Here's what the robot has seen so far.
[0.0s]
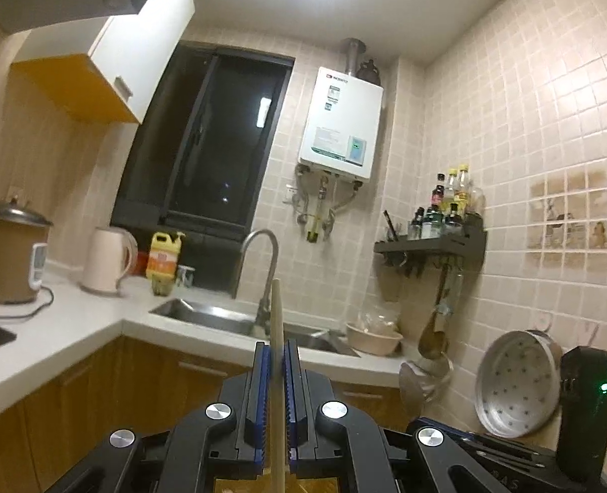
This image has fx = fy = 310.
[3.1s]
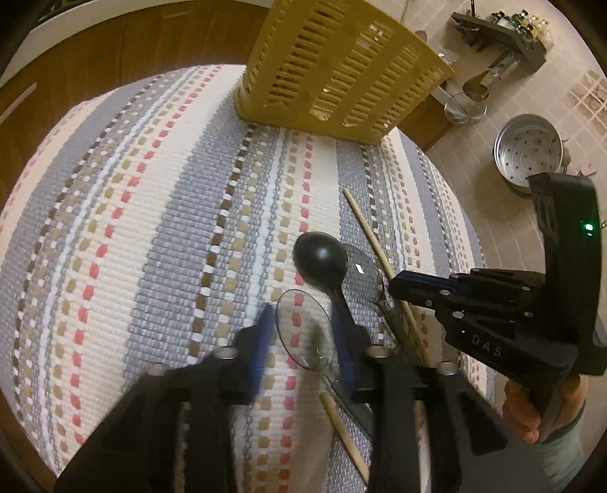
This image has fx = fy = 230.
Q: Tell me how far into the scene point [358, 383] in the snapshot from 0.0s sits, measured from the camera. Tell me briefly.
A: 2.9 feet, roughly.
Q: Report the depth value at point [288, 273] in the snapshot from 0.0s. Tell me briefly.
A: The depth is 4.8 feet.
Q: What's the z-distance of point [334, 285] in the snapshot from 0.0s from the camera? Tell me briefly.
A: 4.9 feet.
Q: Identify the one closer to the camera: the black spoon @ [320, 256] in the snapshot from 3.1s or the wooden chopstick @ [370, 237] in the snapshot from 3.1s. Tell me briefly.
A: The nearer one is the black spoon.
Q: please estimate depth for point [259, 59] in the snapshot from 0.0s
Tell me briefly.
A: Looks like 4.9 feet.
